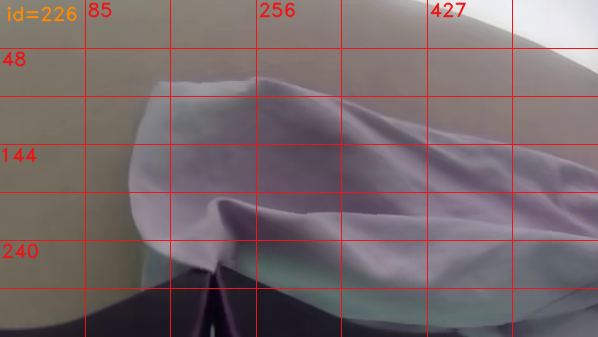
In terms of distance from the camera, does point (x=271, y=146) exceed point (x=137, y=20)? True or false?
false
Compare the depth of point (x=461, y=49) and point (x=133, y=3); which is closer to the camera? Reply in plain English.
Point (x=133, y=3), it seems.
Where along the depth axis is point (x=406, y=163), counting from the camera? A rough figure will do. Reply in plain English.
I'd estimate 0.20 m.
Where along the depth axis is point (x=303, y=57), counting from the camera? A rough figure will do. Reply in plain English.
Roughly 0.24 m from the viewpoint.
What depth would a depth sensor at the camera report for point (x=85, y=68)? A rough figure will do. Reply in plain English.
About 0.18 m from the camera.
